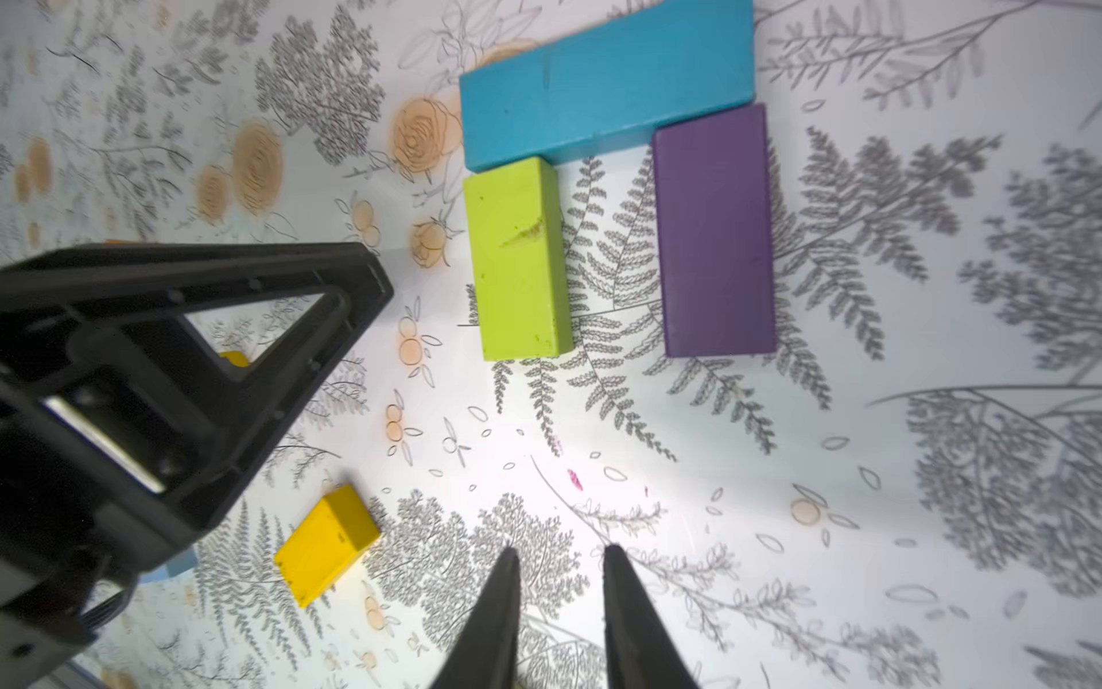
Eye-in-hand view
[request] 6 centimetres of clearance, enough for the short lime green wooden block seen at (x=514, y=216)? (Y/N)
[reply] Y.
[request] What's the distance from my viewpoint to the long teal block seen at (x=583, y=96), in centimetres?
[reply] About 11.1 centimetres.
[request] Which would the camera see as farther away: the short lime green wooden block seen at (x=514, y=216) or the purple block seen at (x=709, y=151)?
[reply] The short lime green wooden block.
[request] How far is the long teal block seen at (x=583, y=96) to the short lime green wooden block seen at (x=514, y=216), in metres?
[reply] About 0.037 metres.
